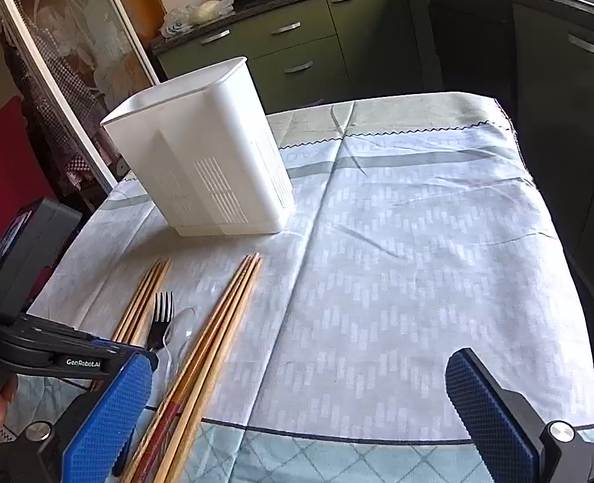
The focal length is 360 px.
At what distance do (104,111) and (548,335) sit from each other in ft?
4.402

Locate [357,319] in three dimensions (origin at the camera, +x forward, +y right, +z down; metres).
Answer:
(0.256, 0.044, 0.056)

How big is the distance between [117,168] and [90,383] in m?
0.993

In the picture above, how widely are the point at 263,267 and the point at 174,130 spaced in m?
0.143

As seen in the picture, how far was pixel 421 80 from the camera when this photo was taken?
1772mm

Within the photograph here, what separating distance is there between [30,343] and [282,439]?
0.537 ft

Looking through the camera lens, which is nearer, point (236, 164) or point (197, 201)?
point (236, 164)

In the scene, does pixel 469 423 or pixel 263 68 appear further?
pixel 263 68

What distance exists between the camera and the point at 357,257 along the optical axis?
29.7cm

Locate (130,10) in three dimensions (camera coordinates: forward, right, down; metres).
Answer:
(1.393, -0.819, -1.161)

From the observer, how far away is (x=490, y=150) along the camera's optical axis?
1.121ft

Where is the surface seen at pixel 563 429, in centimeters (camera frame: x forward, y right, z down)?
(6.0, 6.4, 4.4)

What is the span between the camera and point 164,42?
1558 mm

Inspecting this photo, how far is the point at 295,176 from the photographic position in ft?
1.345

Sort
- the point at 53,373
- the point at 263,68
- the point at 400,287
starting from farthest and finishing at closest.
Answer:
the point at 263,68 → the point at 400,287 → the point at 53,373

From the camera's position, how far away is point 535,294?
0.218 metres

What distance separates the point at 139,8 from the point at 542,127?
193.5cm

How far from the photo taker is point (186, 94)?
247 millimetres

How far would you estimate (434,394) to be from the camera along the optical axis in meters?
0.198

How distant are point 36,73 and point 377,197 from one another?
0.984 m

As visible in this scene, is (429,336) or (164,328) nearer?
(429,336)

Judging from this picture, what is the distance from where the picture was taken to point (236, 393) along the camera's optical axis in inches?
9.49

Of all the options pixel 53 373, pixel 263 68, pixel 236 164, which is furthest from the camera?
pixel 263 68
